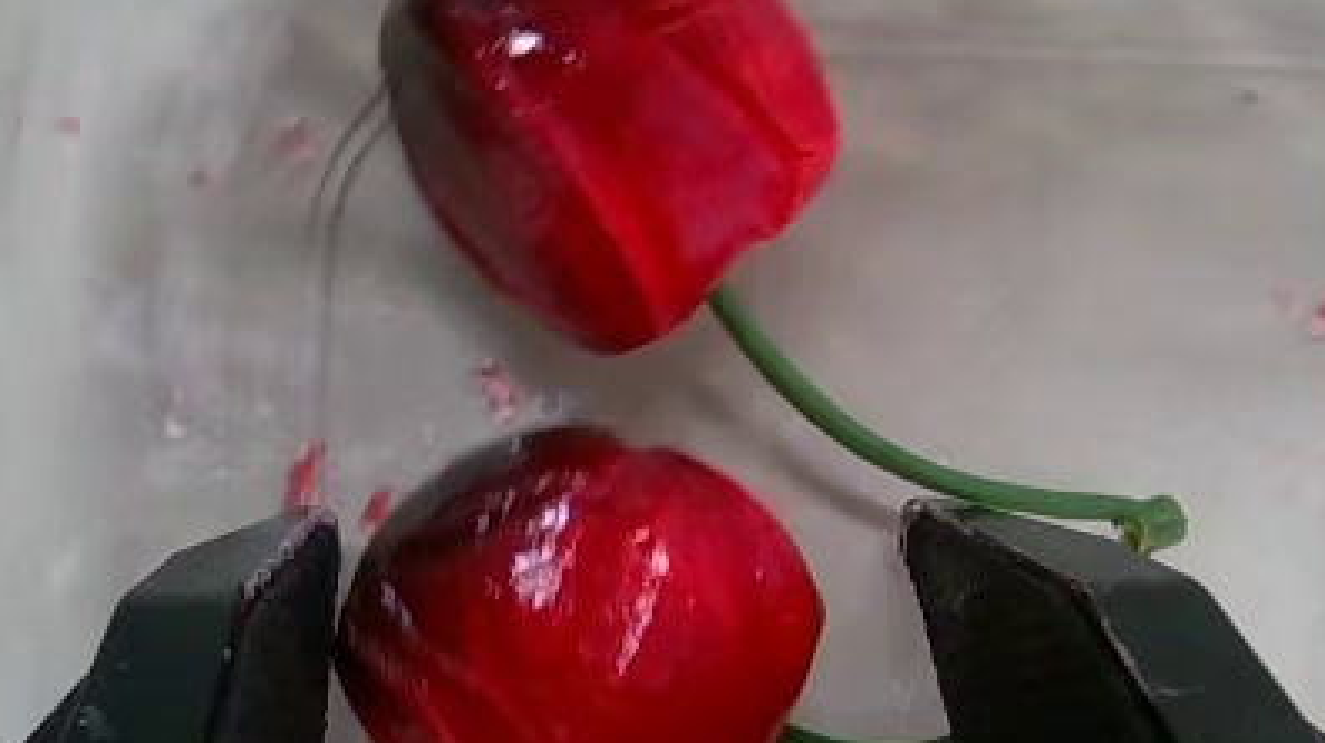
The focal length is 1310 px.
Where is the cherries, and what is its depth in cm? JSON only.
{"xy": [577, 640], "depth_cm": 8.1}
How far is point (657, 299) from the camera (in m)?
0.086
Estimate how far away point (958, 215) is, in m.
0.103
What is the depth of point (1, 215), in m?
0.110
